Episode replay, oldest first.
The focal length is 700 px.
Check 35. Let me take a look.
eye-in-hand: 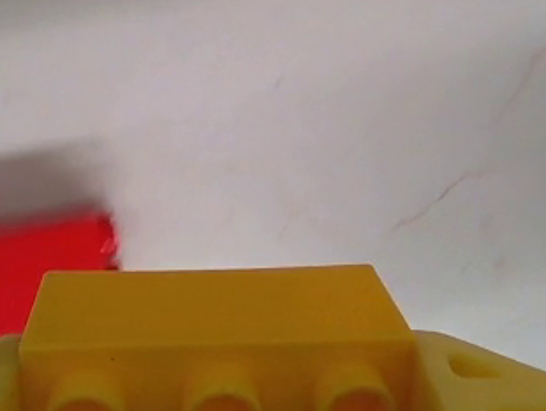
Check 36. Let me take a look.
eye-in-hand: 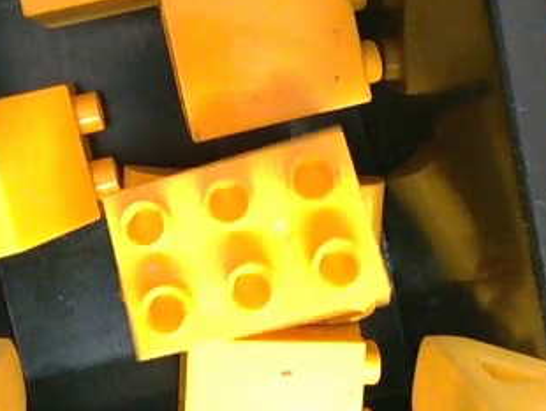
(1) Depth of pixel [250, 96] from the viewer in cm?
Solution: 14.1 centimeters
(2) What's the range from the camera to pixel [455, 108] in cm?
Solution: 12.2 centimeters
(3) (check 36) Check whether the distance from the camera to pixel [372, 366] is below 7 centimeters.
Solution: No
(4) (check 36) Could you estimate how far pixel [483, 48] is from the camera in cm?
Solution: 10.6 centimeters
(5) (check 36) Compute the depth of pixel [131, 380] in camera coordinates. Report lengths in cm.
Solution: 18.0 centimeters
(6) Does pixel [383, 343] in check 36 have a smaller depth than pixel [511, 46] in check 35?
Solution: Yes
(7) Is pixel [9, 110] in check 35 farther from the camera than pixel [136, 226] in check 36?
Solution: Yes
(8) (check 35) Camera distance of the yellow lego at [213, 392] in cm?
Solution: 8.2 centimeters
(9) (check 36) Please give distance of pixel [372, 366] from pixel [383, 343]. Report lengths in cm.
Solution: 3.1 centimeters
